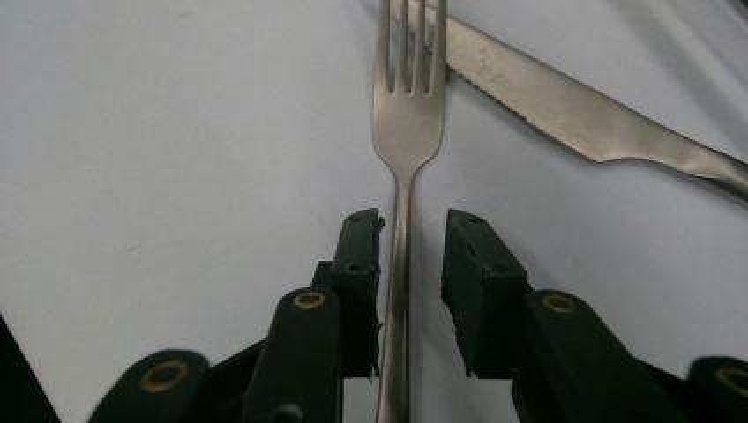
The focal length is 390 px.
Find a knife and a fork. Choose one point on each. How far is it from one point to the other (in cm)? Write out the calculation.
Knife: at (570, 111), depth ≈ 12.3 cm
Fork: at (408, 103), depth ≈ 12.8 cm
Difference in the image plane ≈ 5.2 cm
Depth difference = 12.8 − 12.3 = 0.5 cm
Straight-line distance = √(difference in the image plane² + depth difference²) = √(5.2² + 0.5²) = 5.2 cm
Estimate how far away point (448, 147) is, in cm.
12.7
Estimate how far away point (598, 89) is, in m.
0.127
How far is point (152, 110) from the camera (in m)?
0.135
